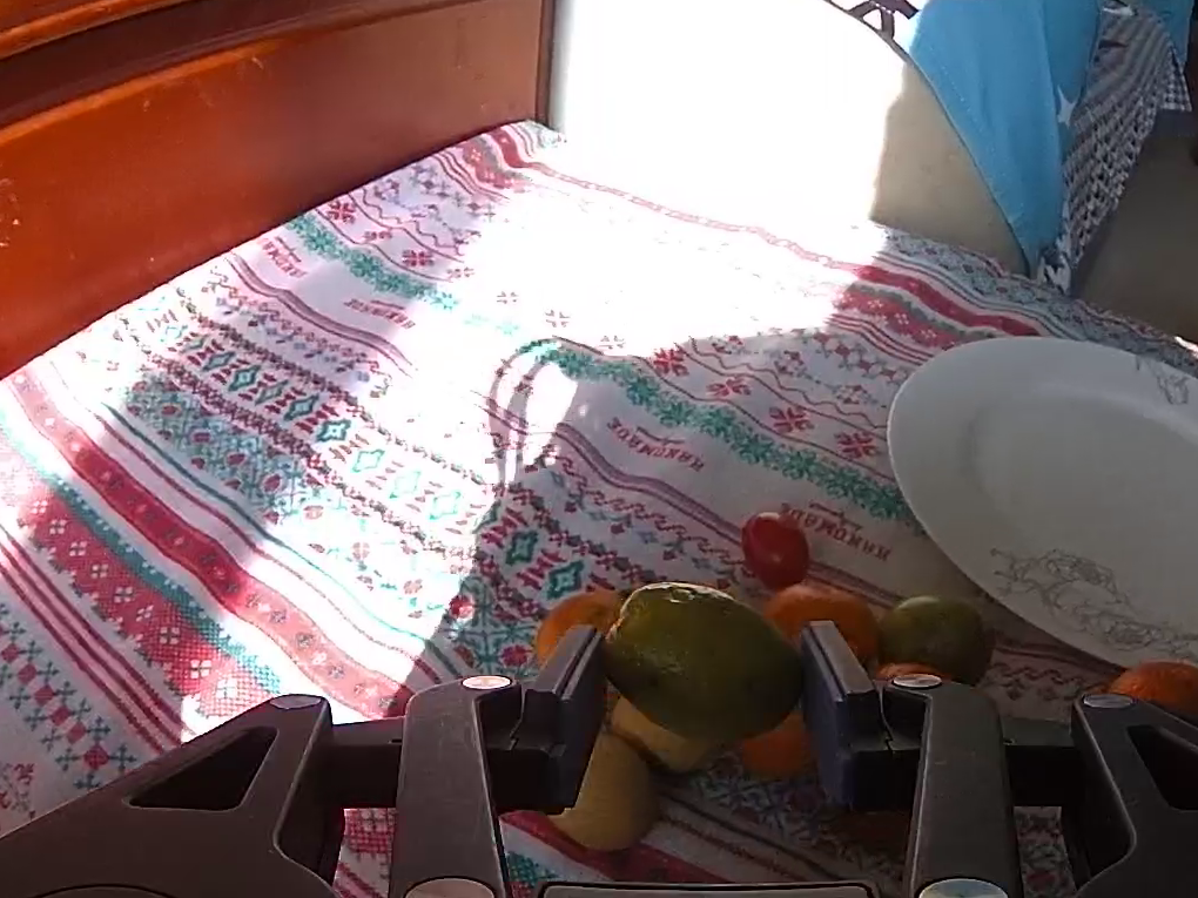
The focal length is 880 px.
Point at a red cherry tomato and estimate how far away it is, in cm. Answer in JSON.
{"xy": [775, 547], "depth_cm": 26.5}
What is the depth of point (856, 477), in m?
0.31
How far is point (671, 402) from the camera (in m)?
0.34
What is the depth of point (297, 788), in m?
0.07
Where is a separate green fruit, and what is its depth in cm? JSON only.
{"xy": [709, 669], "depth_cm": 13.6}
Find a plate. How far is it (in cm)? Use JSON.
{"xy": [1102, 490], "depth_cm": 31.8}
